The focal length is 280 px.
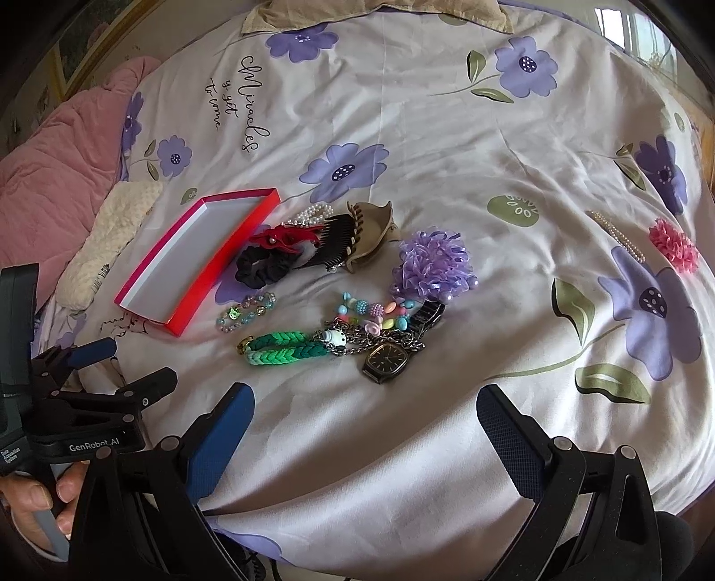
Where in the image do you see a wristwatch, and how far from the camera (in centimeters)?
[387, 358], 20.9 centimeters

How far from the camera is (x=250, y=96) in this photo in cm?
45.4

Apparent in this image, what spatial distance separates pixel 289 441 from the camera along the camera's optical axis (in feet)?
0.548

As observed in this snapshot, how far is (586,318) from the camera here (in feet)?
0.562

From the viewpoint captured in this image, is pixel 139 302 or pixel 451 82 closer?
pixel 139 302

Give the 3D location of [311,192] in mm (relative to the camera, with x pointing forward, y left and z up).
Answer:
(449, 90, 200)

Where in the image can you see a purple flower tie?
(431, 266)

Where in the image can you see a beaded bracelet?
(246, 306)

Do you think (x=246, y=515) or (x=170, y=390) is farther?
(x=170, y=390)

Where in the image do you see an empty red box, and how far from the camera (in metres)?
(210, 277), 0.325 metres

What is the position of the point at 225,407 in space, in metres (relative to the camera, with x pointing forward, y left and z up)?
(0.086, 0.050, -0.036)

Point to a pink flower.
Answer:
(673, 246)

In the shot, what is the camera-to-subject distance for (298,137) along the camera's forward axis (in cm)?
49.2

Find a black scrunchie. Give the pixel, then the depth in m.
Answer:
(262, 266), 0.312 m

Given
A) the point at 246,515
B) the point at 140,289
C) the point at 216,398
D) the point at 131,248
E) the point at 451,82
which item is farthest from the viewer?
the point at 131,248

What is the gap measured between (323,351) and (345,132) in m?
0.465

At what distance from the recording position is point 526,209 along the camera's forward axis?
0.287 m

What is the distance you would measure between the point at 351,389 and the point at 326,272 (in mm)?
145

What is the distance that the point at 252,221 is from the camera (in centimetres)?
38.5

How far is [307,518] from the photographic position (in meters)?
0.131

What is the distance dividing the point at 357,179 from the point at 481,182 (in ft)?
0.654

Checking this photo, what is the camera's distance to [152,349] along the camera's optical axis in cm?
24.6

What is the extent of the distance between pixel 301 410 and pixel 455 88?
25.02 inches
